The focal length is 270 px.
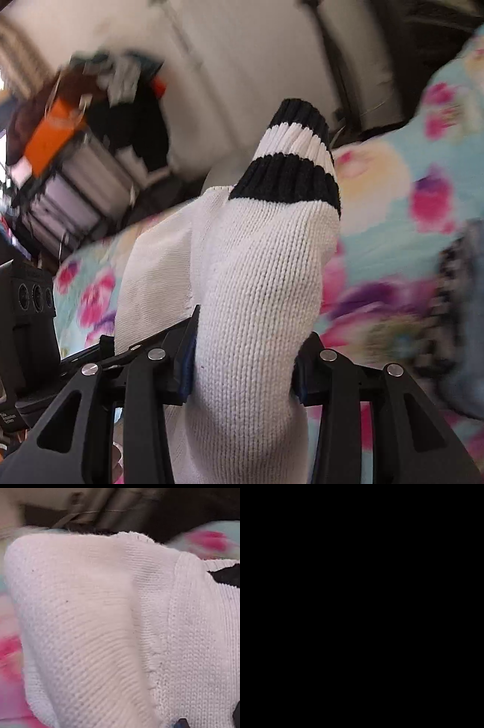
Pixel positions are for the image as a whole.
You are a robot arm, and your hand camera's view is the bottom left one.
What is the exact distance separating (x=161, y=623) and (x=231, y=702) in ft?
0.152

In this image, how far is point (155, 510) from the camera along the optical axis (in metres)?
0.886

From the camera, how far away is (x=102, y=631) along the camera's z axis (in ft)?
0.285

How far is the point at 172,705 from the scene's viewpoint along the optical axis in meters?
0.103

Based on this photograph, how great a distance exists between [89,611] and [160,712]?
4.9 cm

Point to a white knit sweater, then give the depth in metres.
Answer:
[101, 644], 0.084 metres

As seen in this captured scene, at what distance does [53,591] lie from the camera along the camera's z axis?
0.283 ft

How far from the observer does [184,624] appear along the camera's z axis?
0.117m

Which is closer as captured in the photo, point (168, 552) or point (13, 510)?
point (168, 552)

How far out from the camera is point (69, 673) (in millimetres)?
75

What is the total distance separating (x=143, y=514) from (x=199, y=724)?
920 millimetres

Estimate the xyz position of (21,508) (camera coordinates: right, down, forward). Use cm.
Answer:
(-29.0, -30.8, 74.9)

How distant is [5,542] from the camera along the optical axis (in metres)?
0.391

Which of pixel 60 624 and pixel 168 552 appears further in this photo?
pixel 168 552

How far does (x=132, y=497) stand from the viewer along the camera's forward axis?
984mm

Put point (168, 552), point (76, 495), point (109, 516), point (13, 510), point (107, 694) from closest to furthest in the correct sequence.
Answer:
point (107, 694)
point (168, 552)
point (13, 510)
point (76, 495)
point (109, 516)

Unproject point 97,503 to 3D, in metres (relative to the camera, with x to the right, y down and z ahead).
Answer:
(-0.063, -0.302, 0.747)
